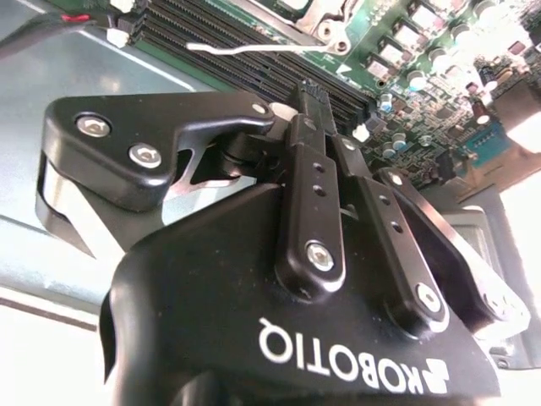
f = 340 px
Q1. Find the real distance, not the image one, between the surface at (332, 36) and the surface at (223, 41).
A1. Approximately 2.1 in.

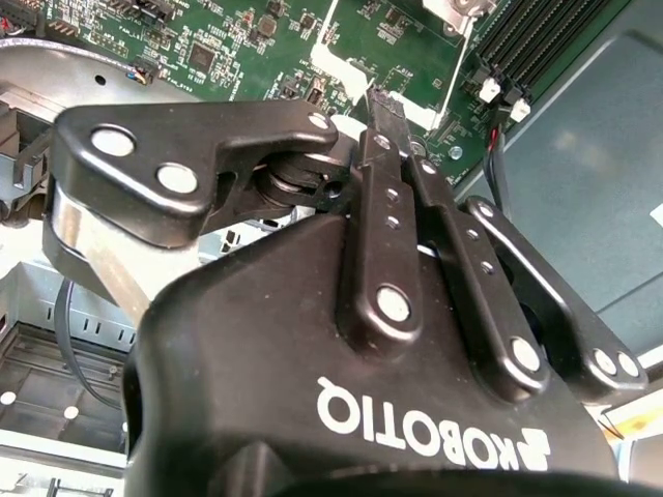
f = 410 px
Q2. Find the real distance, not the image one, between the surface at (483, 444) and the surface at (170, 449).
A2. Approximately 2.0 in.

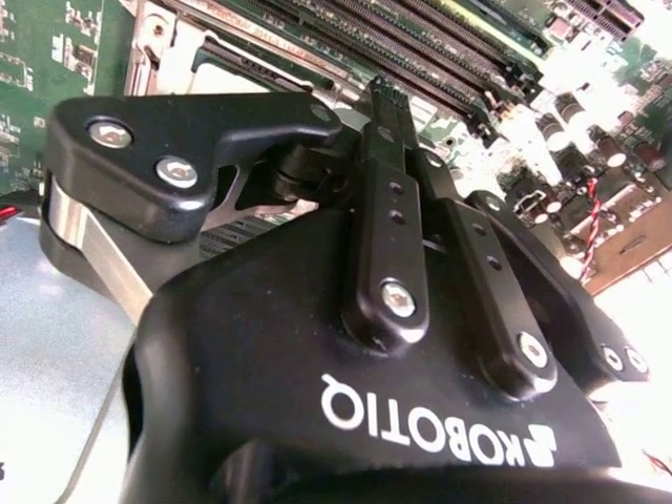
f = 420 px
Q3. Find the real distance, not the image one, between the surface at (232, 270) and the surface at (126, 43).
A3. Approximately 4.5 in.

